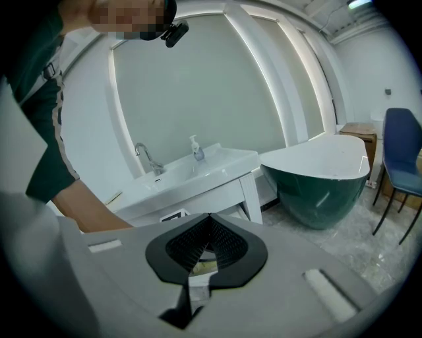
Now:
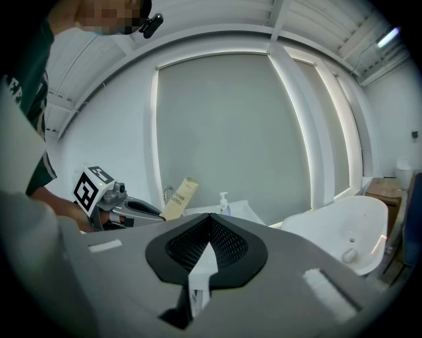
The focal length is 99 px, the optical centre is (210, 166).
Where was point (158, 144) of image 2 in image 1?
[124, 116]
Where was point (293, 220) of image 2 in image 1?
[270, 155]
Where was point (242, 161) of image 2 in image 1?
[208, 110]
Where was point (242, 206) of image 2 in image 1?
[215, 149]
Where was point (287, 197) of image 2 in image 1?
[260, 140]
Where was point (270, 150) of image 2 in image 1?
[233, 96]
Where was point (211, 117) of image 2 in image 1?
[171, 76]
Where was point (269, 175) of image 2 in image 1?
[237, 120]
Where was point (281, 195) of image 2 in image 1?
[254, 138]
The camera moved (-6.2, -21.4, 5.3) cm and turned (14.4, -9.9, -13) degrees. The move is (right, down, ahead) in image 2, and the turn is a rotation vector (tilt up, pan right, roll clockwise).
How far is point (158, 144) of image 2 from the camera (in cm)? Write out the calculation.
Same point in image 1: (124, 116)
Lens distortion: too large to triangulate
Depth ≈ 92.0 cm
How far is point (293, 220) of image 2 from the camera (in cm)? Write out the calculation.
Same point in image 1: (270, 155)
Lens distortion: too large to triangulate
Depth ≈ 57.9 cm
